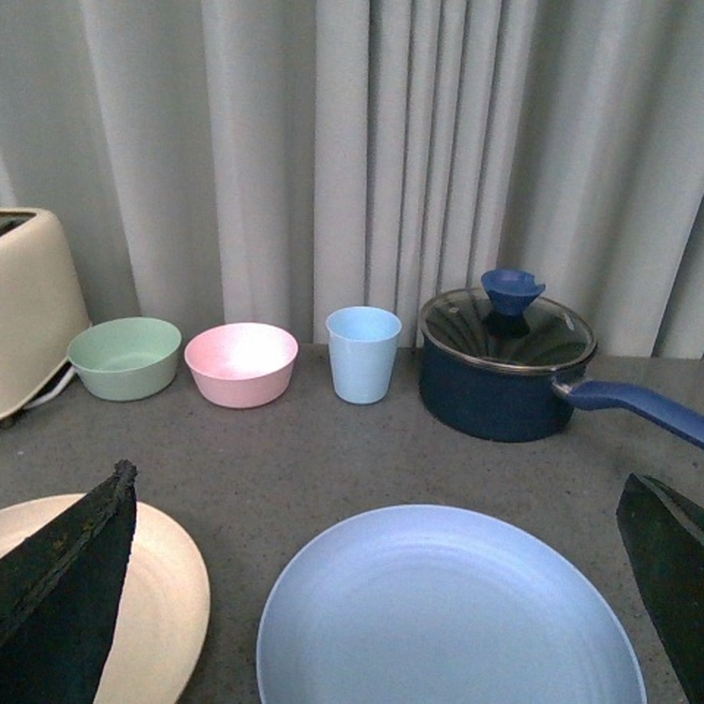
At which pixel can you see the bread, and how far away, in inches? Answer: bread not found
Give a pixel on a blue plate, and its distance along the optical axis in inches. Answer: (449, 618), 15.4 inches
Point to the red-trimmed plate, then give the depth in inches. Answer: not found
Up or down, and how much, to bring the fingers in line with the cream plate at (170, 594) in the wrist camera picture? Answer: 10.3 inches down
